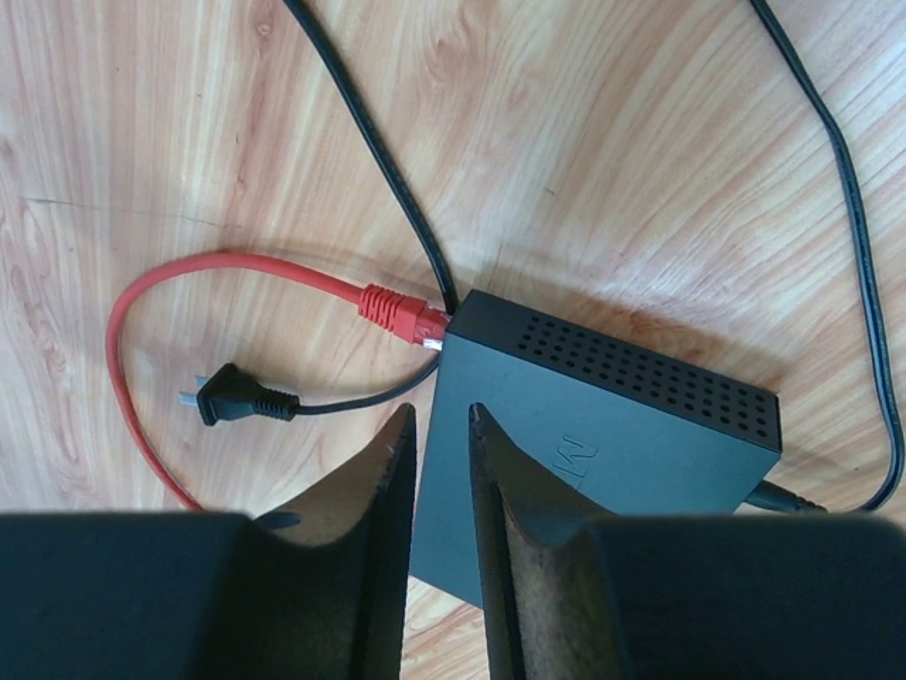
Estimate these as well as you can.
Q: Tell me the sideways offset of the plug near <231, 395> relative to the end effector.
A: left 0.097 m
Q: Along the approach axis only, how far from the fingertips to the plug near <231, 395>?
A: 0.060 m
